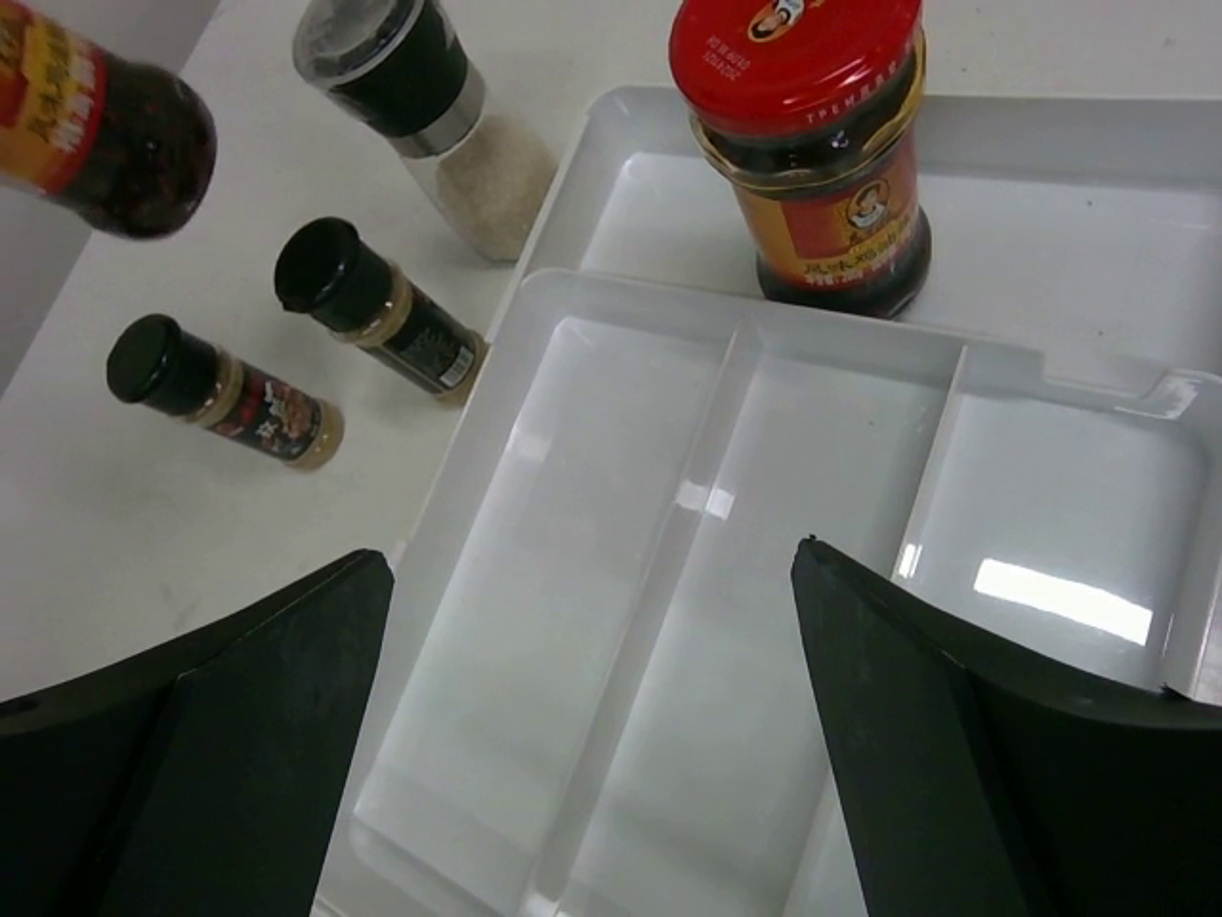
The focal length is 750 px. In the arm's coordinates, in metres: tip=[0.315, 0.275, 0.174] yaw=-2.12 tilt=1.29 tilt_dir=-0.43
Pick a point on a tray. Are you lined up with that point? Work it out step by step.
Tray: at (592, 744)
Where the gripper would land if lowered straight down: (763, 662)
Error right in the picture ~ -0.064 m
Error up in the picture ~ -0.027 m
Picture right, in the arm's axes = (cos(yaw), sin(yaw)) = (cos(-2.12), sin(-2.12)) = (-0.522, -0.853)
Picture up, in the arm's axes = (-sin(yaw), cos(yaw)) = (0.853, -0.522)
Move = error right * picture right + error up * picture up = -0.064 * (-0.522, -0.853) + (-0.027) * (0.853, -0.522) = (0.010, 0.069) m
New position = tip + move = (0.315, 0.275) + (0.010, 0.069) = (0.325, 0.344) m
Length of the move = sqrt(0.010**2 + 0.069**2) = 0.070 m
Lined up (within 0.02 m)? 0.070 >= 0.02, so no
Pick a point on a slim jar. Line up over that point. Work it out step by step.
Slim jar: at (388, 58)
Where the gripper would land if lowered straight down: (763, 662)
Error right in the picture ~ -0.091 m
Error up in the picture ~ 0.206 m
Picture right, in the arm's axes = (cos(yaw), sin(yaw)) = (cos(-2.12), sin(-2.12)) = (-0.522, -0.853)
Picture up, in the arm's axes = (-sin(yaw), cos(yaw)) = (0.853, -0.522)
Move = error right * picture right + error up * picture up = -0.091 * (-0.522, -0.853) + 0.206 * (0.853, -0.522) = (0.223, -0.030) m
New position = tip + move = (0.315, 0.275) + (0.223, -0.030) = (0.538, 0.245) m
Length of the move = sqrt(0.223**2 + (-0.030)**2) = 0.225 m
Already lined up (within 0.02 m)? 0.225 >= 0.02, so no
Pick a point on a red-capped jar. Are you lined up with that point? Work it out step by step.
Red-capped jar: at (804, 90)
Where the gripper would land if lowered straight down: (763, 662)
Error right in the picture ~ 0.053 m
Error up in the picture ~ 0.119 m
Picture right, in the arm's axes = (cos(yaw), sin(yaw)) = (cos(-2.12), sin(-2.12)) = (-0.522, -0.853)
Picture up, in the arm's axes = (-sin(yaw), cos(yaw)) = (0.853, -0.522)
Move = error right * picture right + error up * picture up = 0.053 * (-0.522, -0.853) + 0.119 * (0.853, -0.522) = (0.074, -0.107) m
New position = tip + move = (0.315, 0.275) + (0.074, -0.107) = (0.389, 0.168) m
Length of the move = sqrt(0.074**2 + (-0.107)**2) = 0.130 m
Lined up (within 0.02 m)? 0.130 >= 0.02, so no
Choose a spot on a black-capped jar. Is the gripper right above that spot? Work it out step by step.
Black-capped jar: at (167, 371)
Where the gripper would land if lowered straight down: (763, 662)
Error right in the picture ~ -0.219 m
Error up in the picture ~ 0.119 m
Picture right, in the arm's axes = (cos(yaw), sin(yaw)) = (cos(-2.12), sin(-2.12)) = (-0.522, -0.853)
Picture up, in the arm's axes = (-sin(yaw), cos(yaw)) = (0.853, -0.522)
Move = error right * picture right + error up * picture up = -0.219 * (-0.522, -0.853) + 0.119 * (0.853, -0.522) = (0.216, 0.125) m
New position = tip + move = (0.315, 0.275) + (0.216, 0.125) = (0.531, 0.400) m
Length of the move = sqrt(0.216**2 + 0.125**2) = 0.250 m
Lined up (within 0.02 m)? 0.250 >= 0.02, so no
